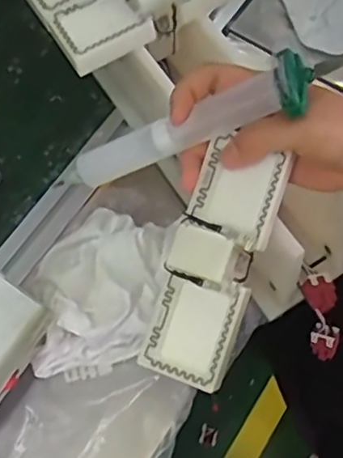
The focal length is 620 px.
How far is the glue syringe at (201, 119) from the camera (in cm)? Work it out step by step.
Edges: (90, 187), (313, 72)
Actual size ≈ 15.9 cm
Size in the image = √((313 - 90)² + (187 - 72)²) = 251 px
Distance from the camera = focal length · actual size / size in the image = 620 · 15.9 / 251 = 39.3 cm
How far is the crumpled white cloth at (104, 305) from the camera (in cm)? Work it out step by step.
Edges: (101, 207), (101, 375)
Actual size ≈ 14.0 cm
Size in the image = 375 - 207 = 168 px
Distance from the camera = focal length · actual size / size in the image = 620 · 14.0 / 168 = 51.7 cm
